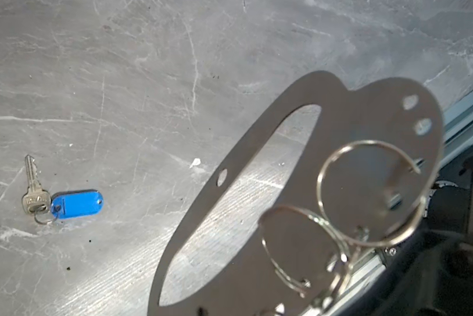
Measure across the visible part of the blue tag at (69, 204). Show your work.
Physical size ≈ 4.8 cm
Edge pixels: (50, 207), (102, 200)
Size in the image = √((102 - 50)² + (207 - 200)²) = 52 px
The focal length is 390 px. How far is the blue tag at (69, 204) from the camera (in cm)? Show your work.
Depth = focal length × physical size / size in the image = 390 × 4.8 / 52 = 36.0 cm
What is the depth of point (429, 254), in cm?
12.7
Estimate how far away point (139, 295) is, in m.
0.409
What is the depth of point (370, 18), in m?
0.476
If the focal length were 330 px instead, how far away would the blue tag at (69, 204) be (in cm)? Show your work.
Depth = focal length × physical size / size in the image = 330 × 4.8 / 52 = 30.5 cm
